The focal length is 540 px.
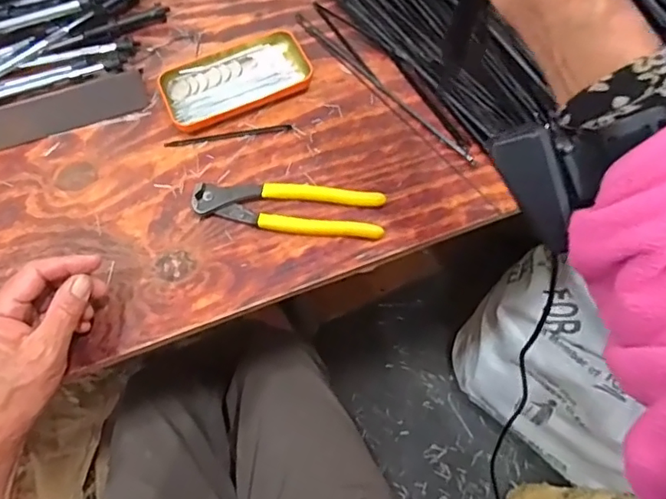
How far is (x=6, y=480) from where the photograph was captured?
0.380 metres

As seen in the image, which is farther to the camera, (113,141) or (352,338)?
(352,338)

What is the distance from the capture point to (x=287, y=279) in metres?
0.458

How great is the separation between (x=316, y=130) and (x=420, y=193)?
116mm

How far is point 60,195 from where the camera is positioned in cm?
49.6

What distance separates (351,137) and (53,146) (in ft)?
0.971

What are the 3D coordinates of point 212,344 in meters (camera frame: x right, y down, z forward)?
(-0.175, 0.134, 0.780)

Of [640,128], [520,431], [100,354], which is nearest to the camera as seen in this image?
[640,128]

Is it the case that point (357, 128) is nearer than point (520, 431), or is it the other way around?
point (357, 128)

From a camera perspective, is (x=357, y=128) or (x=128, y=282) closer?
(x=128, y=282)

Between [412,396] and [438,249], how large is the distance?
0.325 meters

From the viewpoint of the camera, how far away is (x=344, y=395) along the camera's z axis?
116.2 centimetres

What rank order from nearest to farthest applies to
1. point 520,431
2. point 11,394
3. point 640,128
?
1. point 640,128
2. point 11,394
3. point 520,431

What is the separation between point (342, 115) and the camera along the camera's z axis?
0.524 m

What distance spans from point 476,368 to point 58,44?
2.877 ft

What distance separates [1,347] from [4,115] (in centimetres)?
27.0

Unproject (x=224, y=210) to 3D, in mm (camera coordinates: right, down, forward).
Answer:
(-98, -35, 475)

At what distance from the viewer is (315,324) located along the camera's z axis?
3.837 ft

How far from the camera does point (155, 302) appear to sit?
1.466 ft

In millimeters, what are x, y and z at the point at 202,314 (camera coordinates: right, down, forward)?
(-108, 52, 442)

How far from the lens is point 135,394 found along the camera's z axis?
2.298 feet

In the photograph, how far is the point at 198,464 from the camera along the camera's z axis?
62.9 centimetres

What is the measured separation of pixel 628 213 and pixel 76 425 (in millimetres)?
758
